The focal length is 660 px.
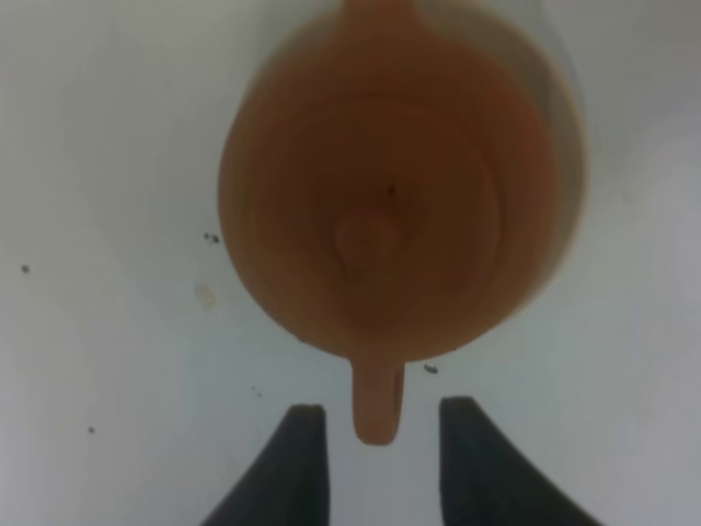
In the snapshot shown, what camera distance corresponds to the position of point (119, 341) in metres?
0.240

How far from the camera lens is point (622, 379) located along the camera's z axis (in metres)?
0.202

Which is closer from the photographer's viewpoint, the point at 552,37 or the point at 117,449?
the point at 552,37

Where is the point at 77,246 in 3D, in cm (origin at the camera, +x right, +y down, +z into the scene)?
(-9.5, -0.7, 23.3)

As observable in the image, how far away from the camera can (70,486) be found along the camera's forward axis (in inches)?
10.36

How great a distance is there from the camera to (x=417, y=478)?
22.8 centimetres

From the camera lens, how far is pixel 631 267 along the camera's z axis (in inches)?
7.56

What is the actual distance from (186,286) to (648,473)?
0.161m

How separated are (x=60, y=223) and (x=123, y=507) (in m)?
0.114

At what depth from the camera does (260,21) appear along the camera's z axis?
0.197 metres

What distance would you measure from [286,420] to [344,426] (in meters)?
0.125

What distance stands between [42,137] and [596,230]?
0.593ft

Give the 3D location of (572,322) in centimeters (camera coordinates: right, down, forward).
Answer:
(6.8, 1.7, 20.1)

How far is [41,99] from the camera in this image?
0.724 ft

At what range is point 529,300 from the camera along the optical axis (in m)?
0.199

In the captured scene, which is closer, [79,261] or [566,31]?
[566,31]

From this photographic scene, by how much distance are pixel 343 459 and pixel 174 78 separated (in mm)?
139

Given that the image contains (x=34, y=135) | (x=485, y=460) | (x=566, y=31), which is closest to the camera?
(x=485, y=460)

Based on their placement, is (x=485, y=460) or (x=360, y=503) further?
(x=360, y=503)

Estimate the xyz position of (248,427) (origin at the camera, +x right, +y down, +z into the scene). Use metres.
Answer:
(-0.036, 0.058, 0.238)

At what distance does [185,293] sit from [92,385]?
0.183 feet

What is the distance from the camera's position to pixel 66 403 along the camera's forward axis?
25.3 cm

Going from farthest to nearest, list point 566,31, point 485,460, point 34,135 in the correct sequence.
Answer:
point 34,135
point 566,31
point 485,460
